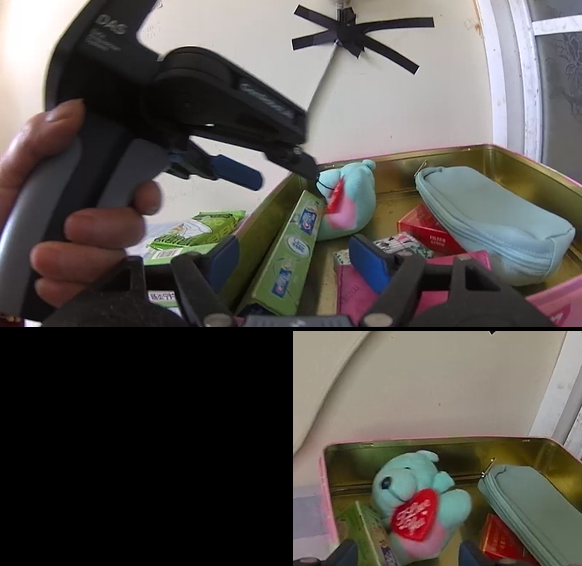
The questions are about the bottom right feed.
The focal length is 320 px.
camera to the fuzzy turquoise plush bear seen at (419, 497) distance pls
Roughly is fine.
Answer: ~0.26 metres
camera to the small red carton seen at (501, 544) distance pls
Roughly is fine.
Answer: ~0.28 metres
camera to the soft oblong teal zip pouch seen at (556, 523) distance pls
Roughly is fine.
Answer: ~0.30 metres
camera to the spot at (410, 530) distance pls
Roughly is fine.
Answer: ~0.24 metres
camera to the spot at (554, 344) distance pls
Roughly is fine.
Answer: ~0.44 metres
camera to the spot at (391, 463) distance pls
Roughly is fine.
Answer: ~0.29 metres
